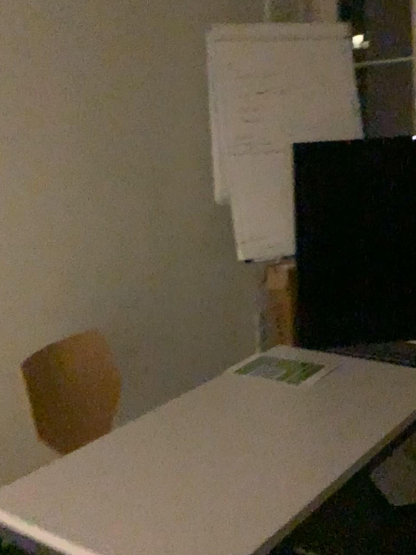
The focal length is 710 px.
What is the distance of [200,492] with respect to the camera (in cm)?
148

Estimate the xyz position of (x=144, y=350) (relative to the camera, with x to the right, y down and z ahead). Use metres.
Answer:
(-0.29, 0.33, 3.26)

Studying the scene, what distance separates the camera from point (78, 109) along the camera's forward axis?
2.78 metres

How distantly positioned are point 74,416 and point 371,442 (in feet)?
3.30

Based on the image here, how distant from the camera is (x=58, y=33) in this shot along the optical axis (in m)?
2.65

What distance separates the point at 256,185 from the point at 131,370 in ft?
3.29

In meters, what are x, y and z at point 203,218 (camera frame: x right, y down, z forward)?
(-0.02, -0.30, 3.54)

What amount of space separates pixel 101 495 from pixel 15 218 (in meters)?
1.36

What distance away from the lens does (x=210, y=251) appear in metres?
3.61

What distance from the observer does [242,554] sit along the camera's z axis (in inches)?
50.2

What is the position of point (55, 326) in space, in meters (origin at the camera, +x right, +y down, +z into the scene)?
(-0.60, 0.19, 2.78)

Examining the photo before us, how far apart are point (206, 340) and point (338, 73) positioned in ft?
4.83

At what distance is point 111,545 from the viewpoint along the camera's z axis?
1.32 m

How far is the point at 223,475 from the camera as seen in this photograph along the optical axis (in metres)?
1.55

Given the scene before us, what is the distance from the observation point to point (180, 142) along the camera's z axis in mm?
3356

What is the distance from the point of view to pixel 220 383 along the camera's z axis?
2129 mm
